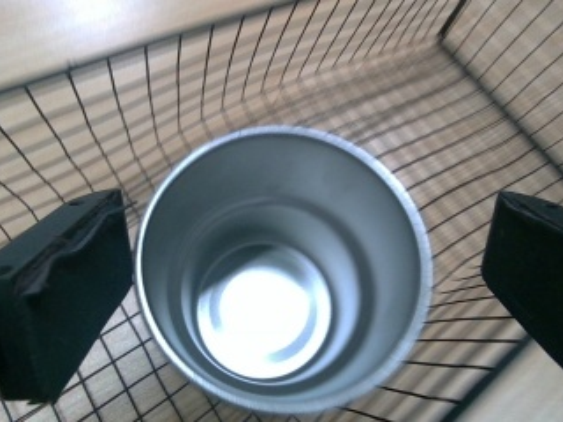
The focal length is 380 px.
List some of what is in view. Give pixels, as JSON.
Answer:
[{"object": "metal cup", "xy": [285, 273]}]

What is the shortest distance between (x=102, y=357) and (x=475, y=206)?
0.21m

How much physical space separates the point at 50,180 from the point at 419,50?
247 mm

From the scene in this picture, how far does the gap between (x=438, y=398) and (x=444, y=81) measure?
0.20 m

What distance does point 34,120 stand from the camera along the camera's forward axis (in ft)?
0.65

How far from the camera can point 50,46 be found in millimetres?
219

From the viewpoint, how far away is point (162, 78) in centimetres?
22.0

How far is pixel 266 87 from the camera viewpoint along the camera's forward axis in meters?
0.23

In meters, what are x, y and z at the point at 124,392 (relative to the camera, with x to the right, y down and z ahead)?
(-0.065, 0.075, 0.156)

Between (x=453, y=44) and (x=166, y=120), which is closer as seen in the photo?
(x=166, y=120)

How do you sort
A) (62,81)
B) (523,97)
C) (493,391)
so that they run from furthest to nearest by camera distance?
1. (523,97)
2. (62,81)
3. (493,391)

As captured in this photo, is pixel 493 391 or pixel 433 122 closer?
pixel 493 391

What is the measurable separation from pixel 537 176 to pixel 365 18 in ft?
0.52

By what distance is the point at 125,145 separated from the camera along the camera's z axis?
0.656ft

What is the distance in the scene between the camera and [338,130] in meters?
0.23

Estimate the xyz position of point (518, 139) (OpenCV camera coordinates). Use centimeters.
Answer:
(15.7, -4.7, 25.1)

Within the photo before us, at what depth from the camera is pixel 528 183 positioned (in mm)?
237

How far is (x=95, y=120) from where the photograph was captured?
0.20 meters
